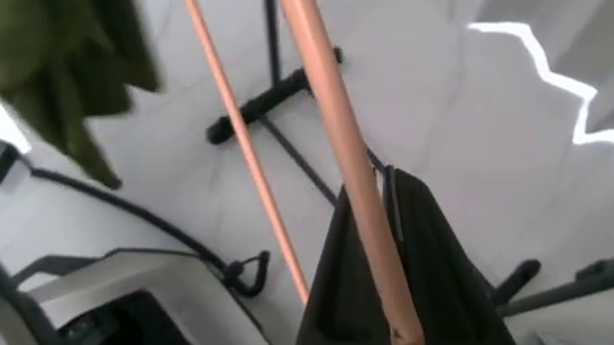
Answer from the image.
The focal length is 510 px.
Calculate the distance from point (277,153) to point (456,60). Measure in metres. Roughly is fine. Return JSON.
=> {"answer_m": 0.6}
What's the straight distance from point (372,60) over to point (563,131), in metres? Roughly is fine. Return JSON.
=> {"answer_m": 0.5}
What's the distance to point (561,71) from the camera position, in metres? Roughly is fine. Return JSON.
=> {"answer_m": 1.3}
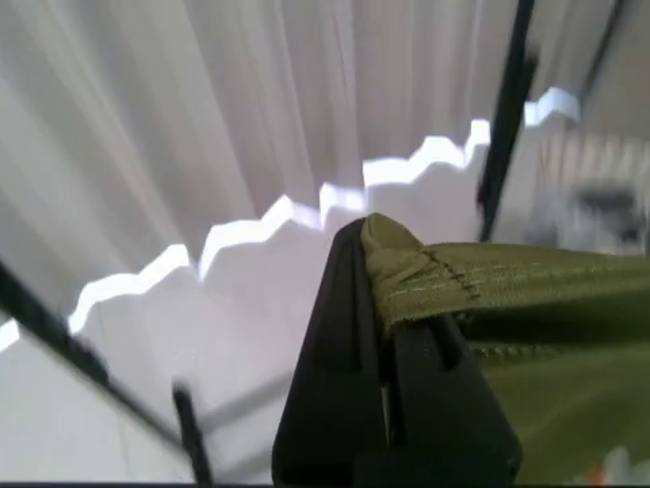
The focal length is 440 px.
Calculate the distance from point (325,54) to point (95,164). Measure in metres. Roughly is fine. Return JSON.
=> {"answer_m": 0.7}
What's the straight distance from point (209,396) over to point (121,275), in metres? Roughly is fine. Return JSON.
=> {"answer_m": 0.5}
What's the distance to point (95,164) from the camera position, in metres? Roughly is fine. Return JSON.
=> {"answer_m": 1.1}
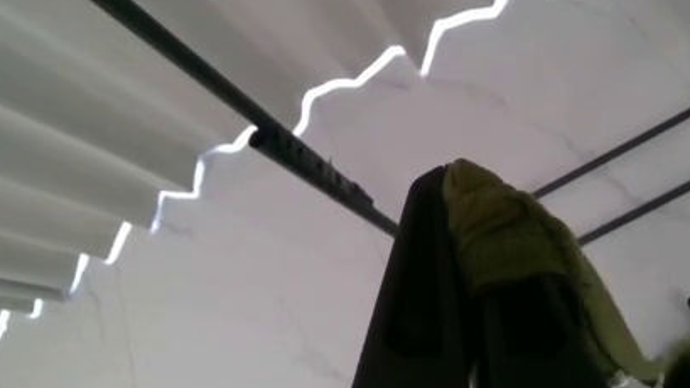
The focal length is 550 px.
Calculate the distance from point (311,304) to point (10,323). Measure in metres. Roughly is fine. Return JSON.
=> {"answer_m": 1.1}
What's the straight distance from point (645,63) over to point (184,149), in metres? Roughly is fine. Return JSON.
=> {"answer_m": 1.2}
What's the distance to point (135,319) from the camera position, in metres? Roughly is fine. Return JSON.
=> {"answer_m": 1.7}
